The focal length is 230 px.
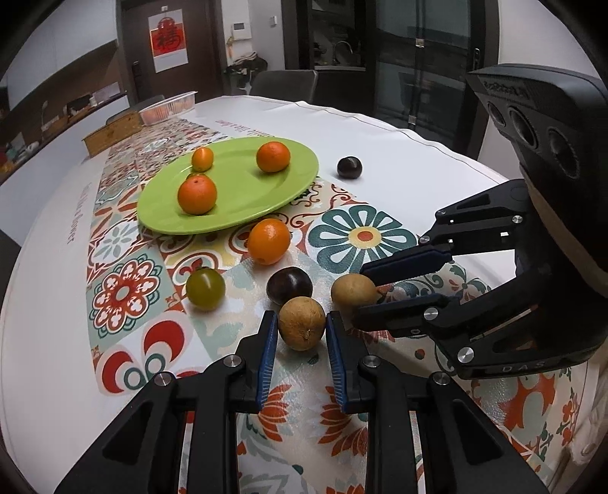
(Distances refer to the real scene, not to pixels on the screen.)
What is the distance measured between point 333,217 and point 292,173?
75mm

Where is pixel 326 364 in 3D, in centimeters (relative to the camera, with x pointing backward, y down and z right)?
(-12.4, 6.1, 1.4)

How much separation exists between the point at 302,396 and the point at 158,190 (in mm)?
270

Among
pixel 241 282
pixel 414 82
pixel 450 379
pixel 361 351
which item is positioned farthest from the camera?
pixel 414 82

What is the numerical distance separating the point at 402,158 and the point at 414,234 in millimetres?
179

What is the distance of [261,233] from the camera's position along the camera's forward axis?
6.34 inches

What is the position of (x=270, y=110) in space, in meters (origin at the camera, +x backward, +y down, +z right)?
(-0.543, -0.402, -0.083)

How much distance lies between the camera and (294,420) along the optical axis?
103 mm

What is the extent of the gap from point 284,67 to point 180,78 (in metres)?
1.028

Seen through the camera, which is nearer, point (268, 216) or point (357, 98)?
point (268, 216)

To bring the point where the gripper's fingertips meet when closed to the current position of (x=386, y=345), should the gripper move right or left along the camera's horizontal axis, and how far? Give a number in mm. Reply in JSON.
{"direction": "right", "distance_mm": 52}

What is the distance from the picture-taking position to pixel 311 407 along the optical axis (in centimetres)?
10.7

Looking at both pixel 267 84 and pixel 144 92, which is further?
pixel 144 92

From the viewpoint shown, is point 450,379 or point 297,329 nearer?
point 450,379

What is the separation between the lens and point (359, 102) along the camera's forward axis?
207.6cm

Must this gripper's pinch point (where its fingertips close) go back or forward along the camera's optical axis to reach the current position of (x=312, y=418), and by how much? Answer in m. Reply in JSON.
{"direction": "back", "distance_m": 0.027}

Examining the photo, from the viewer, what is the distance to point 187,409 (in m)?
0.062

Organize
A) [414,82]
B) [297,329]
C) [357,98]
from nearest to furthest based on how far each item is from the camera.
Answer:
[297,329]
[414,82]
[357,98]

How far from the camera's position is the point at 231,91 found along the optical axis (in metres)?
1.796

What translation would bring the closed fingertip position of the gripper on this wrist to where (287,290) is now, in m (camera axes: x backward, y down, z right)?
(-0.009, -0.015, -0.008)

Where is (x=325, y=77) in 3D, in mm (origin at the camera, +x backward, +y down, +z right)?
(-1674, -1663, 222)

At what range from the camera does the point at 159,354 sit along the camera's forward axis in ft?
0.417

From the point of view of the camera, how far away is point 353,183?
0.252 m

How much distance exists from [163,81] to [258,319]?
8.116 ft

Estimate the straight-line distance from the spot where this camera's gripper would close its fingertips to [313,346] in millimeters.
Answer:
18

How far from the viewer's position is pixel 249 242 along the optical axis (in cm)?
16.3

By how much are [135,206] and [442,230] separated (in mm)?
343
